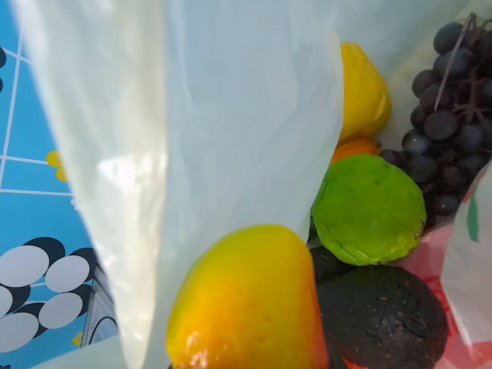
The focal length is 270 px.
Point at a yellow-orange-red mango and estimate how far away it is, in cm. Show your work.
Location: (246, 328)
Opposite edges: (171, 362), (324, 336)
Span in pixels = sqrt((324 - 171)^2 + (362 - 336)^2) = 155 px
True span ≈ 4.2 cm
Distance = focal length * true span / span in pixels = 270 * 4.2 / 155 = 7.3 cm
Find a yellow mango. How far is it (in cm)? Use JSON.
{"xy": [361, 89], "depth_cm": 20.1}
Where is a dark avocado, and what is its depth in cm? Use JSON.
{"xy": [383, 320], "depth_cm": 15.8}
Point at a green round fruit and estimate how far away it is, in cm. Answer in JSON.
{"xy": [367, 209], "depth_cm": 16.6}
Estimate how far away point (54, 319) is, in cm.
57.7
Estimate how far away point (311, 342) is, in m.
0.075
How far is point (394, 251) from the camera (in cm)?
16.8
